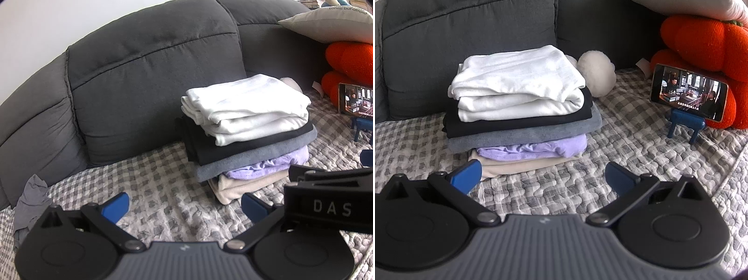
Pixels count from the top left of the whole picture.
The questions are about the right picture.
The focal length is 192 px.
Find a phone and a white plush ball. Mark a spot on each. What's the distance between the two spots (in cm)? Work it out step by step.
Phone: at (690, 94), depth ≈ 27.7 cm
White plush ball: at (598, 76), depth ≈ 40.2 cm
Gap across the image ≈ 15.8 cm
Depth gap = 40.2 - 27.7 = 12.5 cm
Straight-line distance = sqrt(gap across the image^2 + depth gap^2) = sqrt(15.8^2 + 12.5^2) = 20.1 cm
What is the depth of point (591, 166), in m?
0.301
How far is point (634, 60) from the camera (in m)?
0.538
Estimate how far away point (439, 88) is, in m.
0.442
